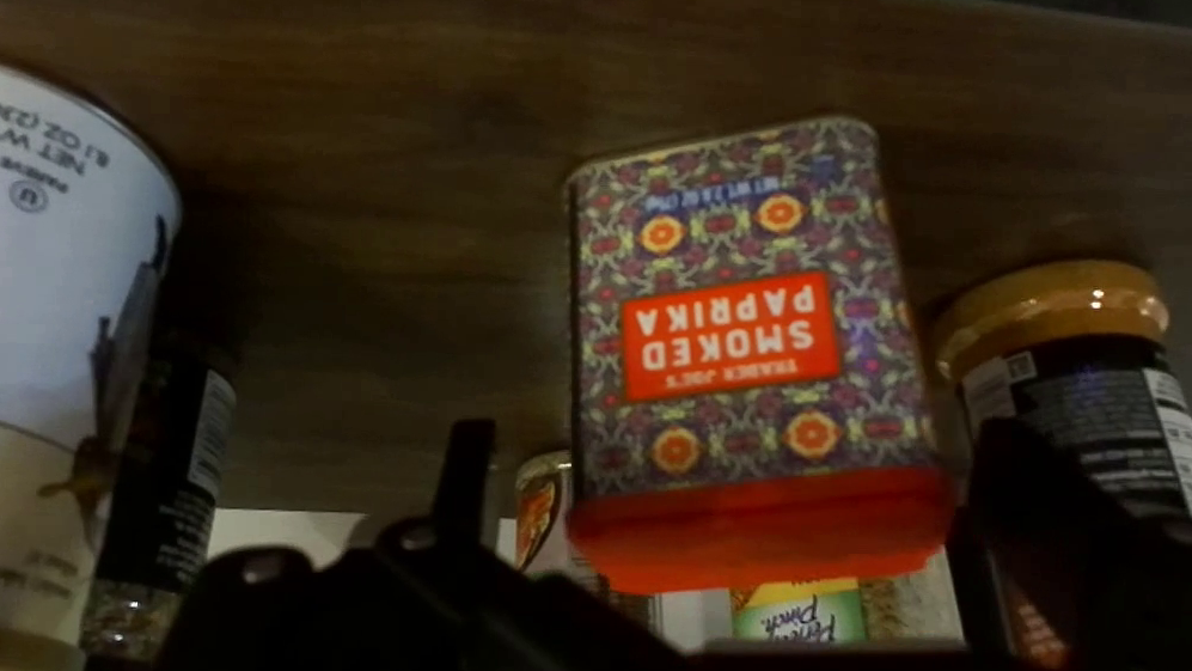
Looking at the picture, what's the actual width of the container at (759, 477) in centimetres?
5.7 centimeters or so.

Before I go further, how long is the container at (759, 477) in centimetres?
It comes to about 8.3 centimeters.

